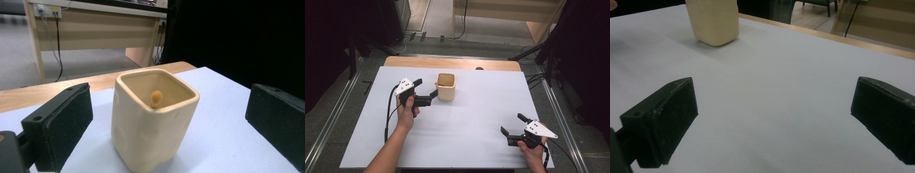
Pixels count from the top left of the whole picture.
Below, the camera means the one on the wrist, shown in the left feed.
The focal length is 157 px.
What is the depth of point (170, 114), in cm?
15.5
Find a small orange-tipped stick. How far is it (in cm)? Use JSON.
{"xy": [156, 98], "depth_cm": 12.9}
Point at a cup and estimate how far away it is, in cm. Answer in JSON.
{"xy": [153, 119], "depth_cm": 14.9}
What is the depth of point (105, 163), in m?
0.210
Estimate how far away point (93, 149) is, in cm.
22.3
